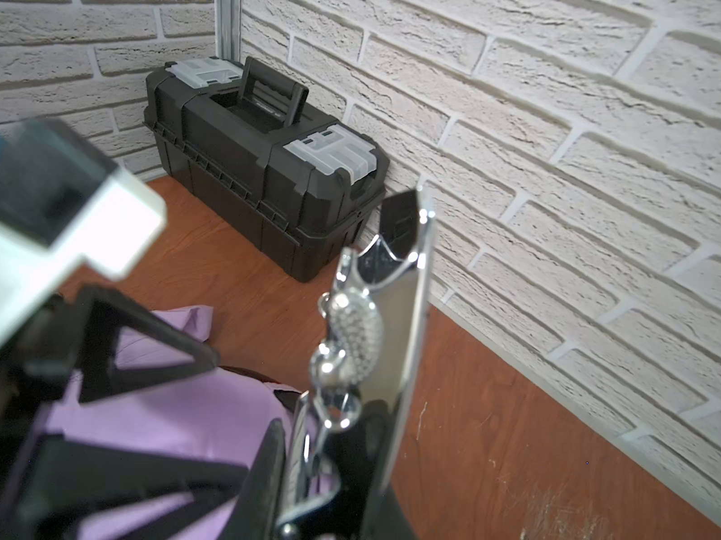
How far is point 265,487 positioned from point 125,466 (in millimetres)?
84

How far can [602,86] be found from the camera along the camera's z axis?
346 mm

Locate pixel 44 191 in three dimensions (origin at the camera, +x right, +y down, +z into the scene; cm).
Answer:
(-10.4, -2.4, 8.7)

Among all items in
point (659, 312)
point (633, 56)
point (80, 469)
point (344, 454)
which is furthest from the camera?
point (659, 312)

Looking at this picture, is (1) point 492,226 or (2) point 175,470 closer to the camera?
(2) point 175,470

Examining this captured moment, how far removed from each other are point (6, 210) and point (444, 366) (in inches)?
19.45

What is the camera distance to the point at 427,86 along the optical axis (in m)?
0.425

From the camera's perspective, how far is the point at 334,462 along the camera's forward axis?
67 mm

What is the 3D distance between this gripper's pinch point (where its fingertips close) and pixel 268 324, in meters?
0.357

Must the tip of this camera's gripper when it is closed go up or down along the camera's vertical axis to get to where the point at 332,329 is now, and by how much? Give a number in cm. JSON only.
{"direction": "up", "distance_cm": 3.6}

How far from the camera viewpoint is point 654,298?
0.419 meters

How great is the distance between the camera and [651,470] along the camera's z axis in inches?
20.16

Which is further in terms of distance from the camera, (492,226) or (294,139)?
(492,226)

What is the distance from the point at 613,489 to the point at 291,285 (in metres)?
0.508

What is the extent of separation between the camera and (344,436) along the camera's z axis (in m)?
0.066

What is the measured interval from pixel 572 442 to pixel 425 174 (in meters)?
0.418

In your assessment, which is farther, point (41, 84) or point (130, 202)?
point (41, 84)

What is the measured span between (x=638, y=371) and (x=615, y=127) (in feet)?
1.023

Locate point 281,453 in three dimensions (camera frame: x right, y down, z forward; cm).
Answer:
(-1.9, 4.1, 7.2)

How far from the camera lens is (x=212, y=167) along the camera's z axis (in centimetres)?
44.7

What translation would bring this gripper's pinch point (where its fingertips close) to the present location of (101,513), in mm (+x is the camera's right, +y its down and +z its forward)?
(-83, 34, 5)

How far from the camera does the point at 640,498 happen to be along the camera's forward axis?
45.8 centimetres

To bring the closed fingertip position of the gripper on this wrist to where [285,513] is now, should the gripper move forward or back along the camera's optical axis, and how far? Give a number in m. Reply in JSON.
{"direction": "back", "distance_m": 0.034}

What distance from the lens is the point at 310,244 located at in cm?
42.6

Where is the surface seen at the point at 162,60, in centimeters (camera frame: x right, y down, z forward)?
(-37.0, -36.6, 51.5)

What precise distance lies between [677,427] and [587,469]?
0.442ft

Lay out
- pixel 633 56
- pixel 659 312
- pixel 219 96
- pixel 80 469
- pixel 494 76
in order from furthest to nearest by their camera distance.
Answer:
pixel 219 96, pixel 659 312, pixel 494 76, pixel 633 56, pixel 80 469
